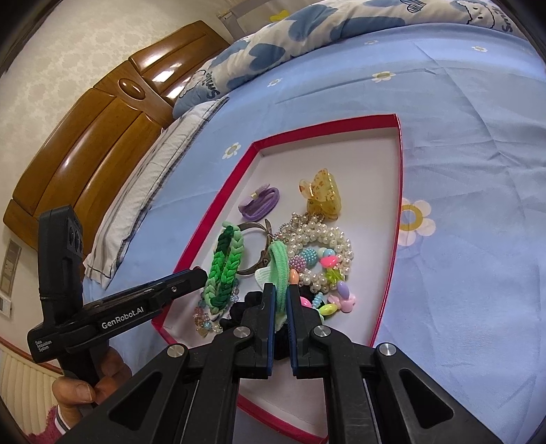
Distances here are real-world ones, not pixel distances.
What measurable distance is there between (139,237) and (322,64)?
2.107 ft

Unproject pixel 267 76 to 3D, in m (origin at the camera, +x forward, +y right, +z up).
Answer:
(0.633, -0.021, 0.515)

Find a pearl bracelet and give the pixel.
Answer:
[326, 246]

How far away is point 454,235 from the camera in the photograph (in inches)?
4.52

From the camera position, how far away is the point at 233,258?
0.18 meters

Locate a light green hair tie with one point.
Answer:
(279,267)

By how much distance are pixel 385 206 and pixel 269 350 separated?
0.15 metres

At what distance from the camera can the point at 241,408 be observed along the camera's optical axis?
0.315 ft

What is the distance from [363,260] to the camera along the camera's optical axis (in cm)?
14.8

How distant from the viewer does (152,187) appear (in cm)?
54.0

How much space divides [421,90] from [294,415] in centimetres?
39.5

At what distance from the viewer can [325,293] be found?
0.14 m

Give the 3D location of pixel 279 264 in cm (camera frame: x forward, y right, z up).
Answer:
(12.9, 0.4, -2.6)

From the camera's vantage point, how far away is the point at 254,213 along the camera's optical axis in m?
0.24

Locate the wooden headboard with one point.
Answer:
(82, 148)

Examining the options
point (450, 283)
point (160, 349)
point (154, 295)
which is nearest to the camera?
point (450, 283)

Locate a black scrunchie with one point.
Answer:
[238, 312]

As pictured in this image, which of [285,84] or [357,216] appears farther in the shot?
[285,84]

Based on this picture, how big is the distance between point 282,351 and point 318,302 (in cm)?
4.2

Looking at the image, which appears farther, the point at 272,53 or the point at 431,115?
the point at 272,53

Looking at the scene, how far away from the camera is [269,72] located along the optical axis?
2.153 feet

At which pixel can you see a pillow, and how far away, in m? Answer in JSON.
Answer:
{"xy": [145, 189], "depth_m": 0.532}
